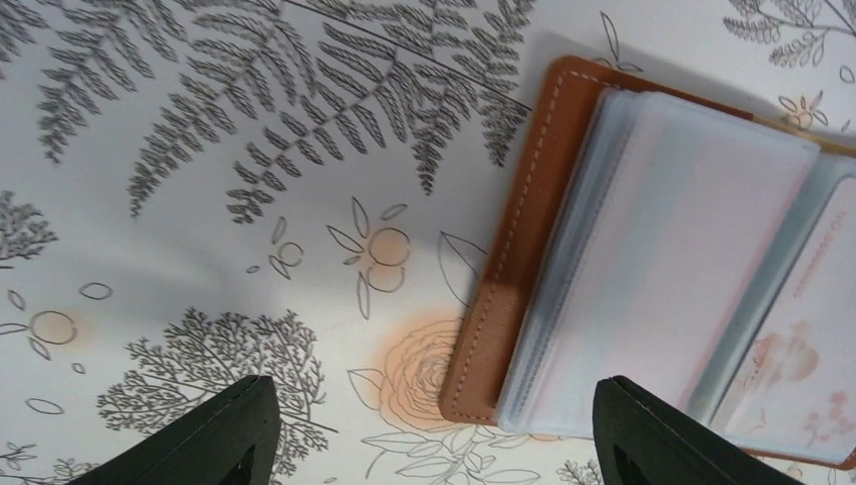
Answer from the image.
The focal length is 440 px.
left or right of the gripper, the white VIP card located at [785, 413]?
Right.
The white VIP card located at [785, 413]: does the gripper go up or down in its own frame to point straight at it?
Down.
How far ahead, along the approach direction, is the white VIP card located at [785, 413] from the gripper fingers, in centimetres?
3.4 cm.
